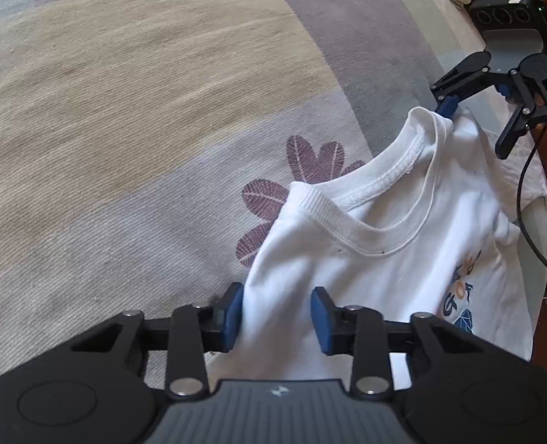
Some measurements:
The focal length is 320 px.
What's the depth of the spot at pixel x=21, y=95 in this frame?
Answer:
The camera is 9.4 cm from the spot at pixel x=21, y=95.
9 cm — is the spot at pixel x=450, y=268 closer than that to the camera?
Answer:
No.
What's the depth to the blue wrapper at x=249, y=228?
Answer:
I don't see a blue wrapper.
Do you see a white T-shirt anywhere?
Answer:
Yes.
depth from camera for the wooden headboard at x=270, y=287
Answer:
There isn't a wooden headboard in this view.
